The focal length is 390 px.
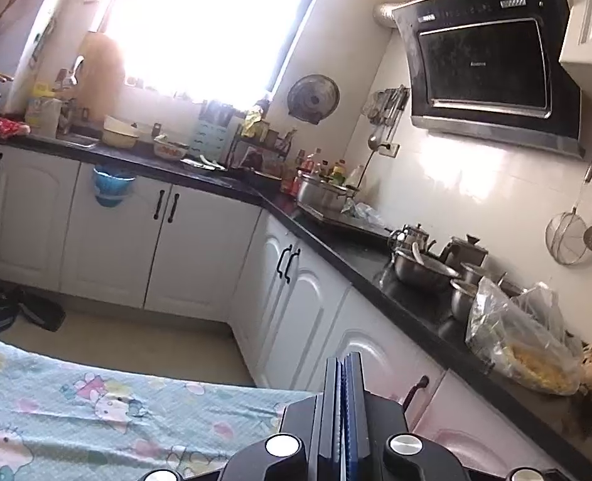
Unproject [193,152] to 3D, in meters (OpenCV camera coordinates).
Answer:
(-0.552, -0.477, 2.001)

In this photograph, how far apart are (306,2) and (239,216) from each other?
4.769 ft

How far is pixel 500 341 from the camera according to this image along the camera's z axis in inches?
21.94

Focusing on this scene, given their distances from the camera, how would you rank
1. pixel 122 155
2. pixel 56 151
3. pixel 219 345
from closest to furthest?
pixel 56 151, pixel 122 155, pixel 219 345

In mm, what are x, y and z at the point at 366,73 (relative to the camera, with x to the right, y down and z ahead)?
(410, -1040, 2220)

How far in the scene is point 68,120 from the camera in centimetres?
162.1

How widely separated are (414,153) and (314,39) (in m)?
0.970

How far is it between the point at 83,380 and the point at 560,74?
1361 mm

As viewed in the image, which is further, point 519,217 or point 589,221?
point 519,217

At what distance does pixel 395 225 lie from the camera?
1754 millimetres

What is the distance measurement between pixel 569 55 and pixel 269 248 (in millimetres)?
1256

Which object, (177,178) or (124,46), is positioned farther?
(124,46)

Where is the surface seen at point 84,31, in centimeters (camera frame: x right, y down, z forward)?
(-114.9, -113.4, 162.8)

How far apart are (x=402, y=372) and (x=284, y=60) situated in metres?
1.951

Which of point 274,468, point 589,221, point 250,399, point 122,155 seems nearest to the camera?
point 274,468

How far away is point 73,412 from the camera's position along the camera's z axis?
0.403 metres

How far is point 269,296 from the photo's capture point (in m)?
1.447

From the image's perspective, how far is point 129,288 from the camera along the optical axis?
1605mm

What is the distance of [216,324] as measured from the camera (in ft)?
5.965

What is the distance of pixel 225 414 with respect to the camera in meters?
0.520

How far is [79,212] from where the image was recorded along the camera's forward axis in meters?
1.421

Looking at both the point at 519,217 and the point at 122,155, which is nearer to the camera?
the point at 519,217

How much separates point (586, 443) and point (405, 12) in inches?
65.08
